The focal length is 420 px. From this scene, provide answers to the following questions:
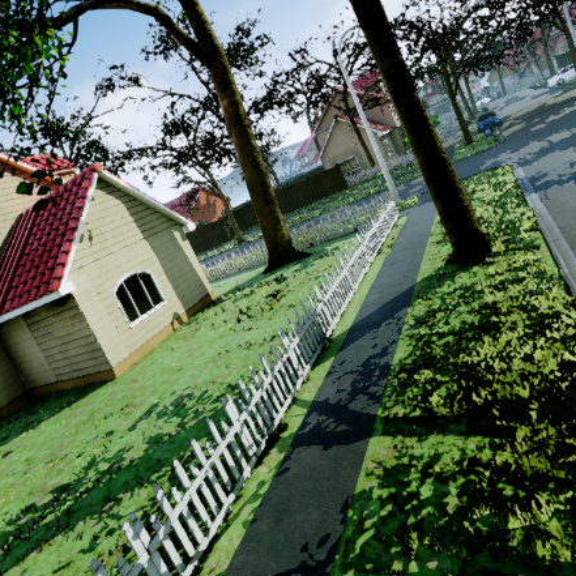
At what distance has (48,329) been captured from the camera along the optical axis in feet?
44.3

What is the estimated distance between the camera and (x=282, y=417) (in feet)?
23.5

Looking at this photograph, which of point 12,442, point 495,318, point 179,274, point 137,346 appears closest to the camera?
point 495,318

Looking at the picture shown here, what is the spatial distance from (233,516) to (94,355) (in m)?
9.29

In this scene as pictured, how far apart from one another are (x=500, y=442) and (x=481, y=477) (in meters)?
0.56

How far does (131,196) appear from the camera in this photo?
15.3 m

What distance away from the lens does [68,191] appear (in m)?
14.1

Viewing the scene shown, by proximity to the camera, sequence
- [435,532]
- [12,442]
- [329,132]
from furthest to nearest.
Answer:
1. [329,132]
2. [12,442]
3. [435,532]

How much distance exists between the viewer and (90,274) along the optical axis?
13.0m

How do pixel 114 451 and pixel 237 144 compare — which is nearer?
pixel 114 451

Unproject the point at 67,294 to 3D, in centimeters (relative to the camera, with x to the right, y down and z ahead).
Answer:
(-679, 17, 1242)

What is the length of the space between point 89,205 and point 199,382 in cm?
774

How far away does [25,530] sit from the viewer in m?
7.04

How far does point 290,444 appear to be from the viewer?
21.2ft

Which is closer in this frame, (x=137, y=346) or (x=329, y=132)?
(x=137, y=346)

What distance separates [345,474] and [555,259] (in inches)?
245

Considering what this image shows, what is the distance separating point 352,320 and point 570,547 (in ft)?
20.4

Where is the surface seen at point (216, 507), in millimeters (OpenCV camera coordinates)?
(-923, 2717, 5467)

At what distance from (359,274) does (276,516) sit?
25.4 ft

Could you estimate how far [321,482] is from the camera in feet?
18.0

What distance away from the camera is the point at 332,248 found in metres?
17.5

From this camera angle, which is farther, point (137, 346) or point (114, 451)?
point (137, 346)

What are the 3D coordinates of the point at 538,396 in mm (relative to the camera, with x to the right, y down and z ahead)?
(2972, 1260, 5376)
